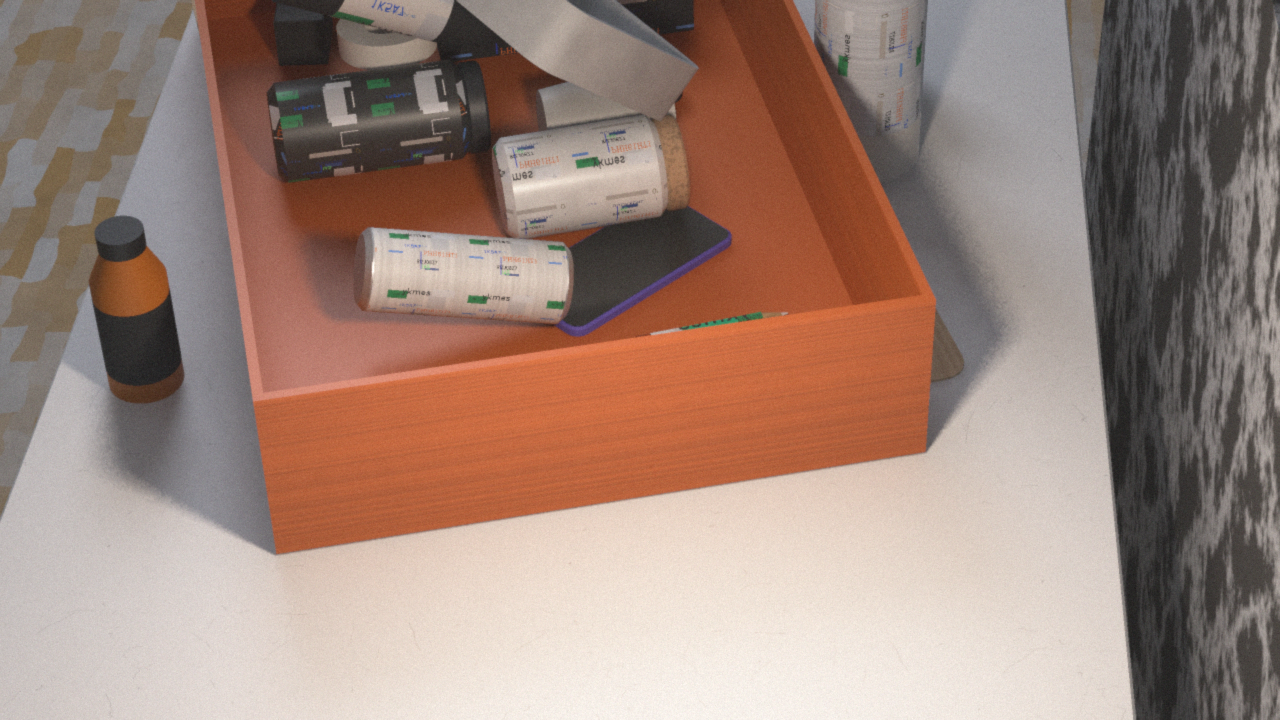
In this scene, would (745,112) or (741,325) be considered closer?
(741,325)

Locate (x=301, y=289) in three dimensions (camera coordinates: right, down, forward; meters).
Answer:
(-0.225, -0.047, 1.727)

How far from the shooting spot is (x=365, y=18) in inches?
69.75

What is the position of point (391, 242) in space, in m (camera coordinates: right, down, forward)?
(-0.156, -0.074, 1.624)

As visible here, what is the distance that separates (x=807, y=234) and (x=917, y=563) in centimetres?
31.8

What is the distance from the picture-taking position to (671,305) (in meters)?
1.707

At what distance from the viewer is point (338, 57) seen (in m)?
1.941

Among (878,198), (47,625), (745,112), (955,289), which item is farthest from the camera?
(745,112)

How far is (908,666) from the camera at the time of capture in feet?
4.798

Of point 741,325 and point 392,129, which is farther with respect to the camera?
point 392,129

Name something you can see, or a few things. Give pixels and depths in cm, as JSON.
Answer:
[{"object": "phone", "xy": [636, 264], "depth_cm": 172.8}]

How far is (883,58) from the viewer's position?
5.725ft

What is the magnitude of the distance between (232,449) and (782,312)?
36.4 centimetres

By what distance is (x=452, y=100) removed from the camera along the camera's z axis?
1788 mm

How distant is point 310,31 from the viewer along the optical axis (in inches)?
75.35

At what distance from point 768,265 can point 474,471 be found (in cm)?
30.6

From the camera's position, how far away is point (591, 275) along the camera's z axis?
172.0 cm

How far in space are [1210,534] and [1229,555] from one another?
72 mm
